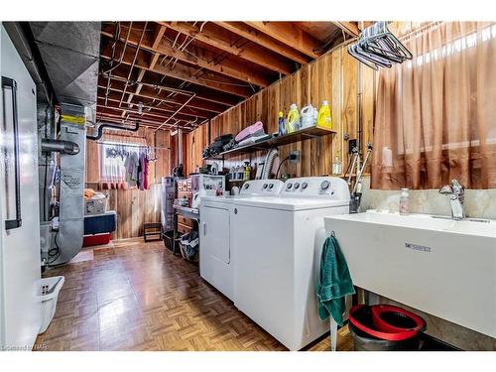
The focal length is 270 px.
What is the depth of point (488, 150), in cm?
122.4
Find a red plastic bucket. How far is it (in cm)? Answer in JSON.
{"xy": [381, 328], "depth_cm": 133.8}
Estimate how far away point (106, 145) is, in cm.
407.4
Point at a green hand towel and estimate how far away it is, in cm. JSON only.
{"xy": [333, 282], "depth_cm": 133.1}
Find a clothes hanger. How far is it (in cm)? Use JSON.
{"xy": [379, 48], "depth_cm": 136.6}
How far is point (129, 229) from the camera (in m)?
4.17
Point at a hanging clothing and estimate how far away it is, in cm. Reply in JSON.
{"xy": [143, 172], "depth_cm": 424.8}
